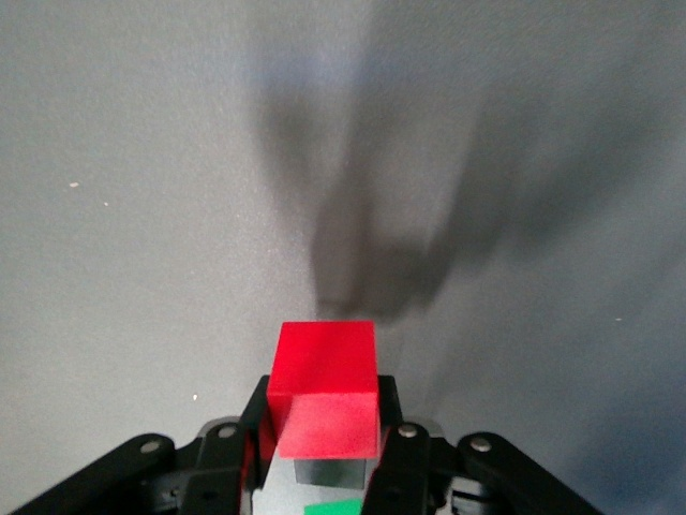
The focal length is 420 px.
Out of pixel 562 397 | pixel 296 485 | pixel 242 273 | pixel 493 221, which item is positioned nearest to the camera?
pixel 493 221

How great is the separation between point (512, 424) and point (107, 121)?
22.3cm

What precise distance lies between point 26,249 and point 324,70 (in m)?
0.144

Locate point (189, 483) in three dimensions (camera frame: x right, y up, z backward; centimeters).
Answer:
(-3.4, -4.9, -8.9)

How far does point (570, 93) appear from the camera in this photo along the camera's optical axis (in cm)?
12.4

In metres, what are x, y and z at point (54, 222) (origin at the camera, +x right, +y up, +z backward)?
(-0.115, 0.014, -0.162)

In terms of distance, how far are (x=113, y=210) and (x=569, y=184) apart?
0.546 feet

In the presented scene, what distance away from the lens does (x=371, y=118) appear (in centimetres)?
13.3

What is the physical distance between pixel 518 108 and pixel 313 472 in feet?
0.502

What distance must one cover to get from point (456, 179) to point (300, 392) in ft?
0.284

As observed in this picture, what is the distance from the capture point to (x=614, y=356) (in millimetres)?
181

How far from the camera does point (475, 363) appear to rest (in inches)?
7.41

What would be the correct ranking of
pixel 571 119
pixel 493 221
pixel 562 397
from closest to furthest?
pixel 571 119 < pixel 493 221 < pixel 562 397

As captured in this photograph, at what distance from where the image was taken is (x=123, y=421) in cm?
23.2

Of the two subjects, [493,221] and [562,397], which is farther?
[562,397]

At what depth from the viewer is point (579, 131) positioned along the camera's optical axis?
130 mm

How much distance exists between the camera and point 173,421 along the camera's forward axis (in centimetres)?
22.8

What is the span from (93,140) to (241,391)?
13.2 cm

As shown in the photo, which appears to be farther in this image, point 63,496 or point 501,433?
point 501,433

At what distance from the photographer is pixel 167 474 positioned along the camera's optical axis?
0.348 feet

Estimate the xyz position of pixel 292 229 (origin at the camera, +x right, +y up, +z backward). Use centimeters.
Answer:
(-2.0, 1.1, -15.7)

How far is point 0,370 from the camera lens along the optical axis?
0.703 feet
